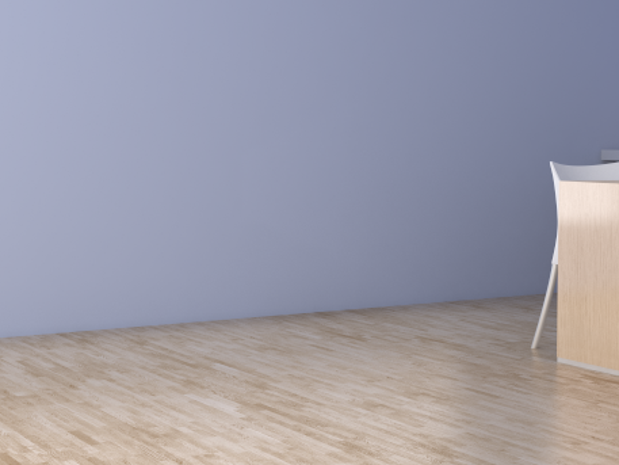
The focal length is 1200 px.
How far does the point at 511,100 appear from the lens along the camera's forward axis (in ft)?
22.1

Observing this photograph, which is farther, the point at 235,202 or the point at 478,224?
the point at 478,224

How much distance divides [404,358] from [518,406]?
94 cm

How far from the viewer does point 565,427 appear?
363 centimetres

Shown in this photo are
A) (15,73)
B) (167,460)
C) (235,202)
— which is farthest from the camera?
(235,202)

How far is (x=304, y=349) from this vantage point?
199 inches

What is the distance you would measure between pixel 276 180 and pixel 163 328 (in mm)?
942

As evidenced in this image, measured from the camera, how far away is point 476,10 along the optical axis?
656 cm

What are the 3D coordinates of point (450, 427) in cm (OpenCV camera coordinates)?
(43, 59, 365)

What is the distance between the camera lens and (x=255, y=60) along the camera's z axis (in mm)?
5891

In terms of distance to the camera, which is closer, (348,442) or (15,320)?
(348,442)

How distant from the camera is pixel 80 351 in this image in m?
5.01

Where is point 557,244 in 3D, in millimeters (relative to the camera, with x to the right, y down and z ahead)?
(1030, 52, 4945)

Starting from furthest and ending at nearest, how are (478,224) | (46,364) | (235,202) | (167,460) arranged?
(478,224)
(235,202)
(46,364)
(167,460)

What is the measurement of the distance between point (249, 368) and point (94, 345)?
866mm

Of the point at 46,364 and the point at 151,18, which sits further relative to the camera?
the point at 151,18

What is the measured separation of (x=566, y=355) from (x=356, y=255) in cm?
179

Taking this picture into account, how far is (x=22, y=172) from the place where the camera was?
17.6ft

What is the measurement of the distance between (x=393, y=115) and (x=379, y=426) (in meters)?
2.92

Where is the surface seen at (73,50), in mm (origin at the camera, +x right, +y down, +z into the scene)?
(-1052, -814, 5434)

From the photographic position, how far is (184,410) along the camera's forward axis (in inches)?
154

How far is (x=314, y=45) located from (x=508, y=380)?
2.35 m

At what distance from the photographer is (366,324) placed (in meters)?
5.73
